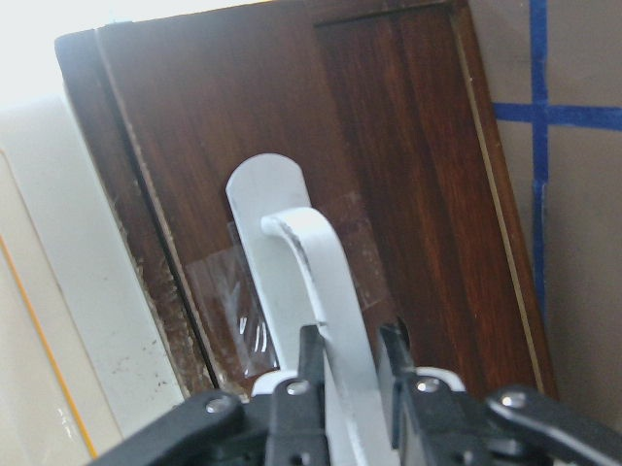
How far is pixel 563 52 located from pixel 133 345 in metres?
0.241

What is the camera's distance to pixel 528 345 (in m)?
0.279

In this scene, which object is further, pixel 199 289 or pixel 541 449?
pixel 199 289

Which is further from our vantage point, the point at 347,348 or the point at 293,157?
the point at 293,157

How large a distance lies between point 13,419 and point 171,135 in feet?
0.494

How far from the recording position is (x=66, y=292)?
0.206 m

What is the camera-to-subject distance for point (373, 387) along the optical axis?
155 millimetres

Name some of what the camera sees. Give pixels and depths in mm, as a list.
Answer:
- drawer [408, 176]: 244 mm
- handle [330, 291]: 148 mm

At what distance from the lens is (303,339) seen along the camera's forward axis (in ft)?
0.456

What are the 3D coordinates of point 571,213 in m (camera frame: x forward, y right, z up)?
(0.235, 0.131, 0.009)

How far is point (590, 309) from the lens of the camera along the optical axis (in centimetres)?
24.7

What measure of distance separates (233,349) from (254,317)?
0.68 inches

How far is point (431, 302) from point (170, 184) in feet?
0.499

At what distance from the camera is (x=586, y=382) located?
0.881 feet

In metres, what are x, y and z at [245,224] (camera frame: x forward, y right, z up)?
(0.190, -0.031, 0.003)

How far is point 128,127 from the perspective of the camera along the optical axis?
18.9 centimetres

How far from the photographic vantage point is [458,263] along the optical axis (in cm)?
25.6

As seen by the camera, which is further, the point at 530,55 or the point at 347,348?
the point at 530,55
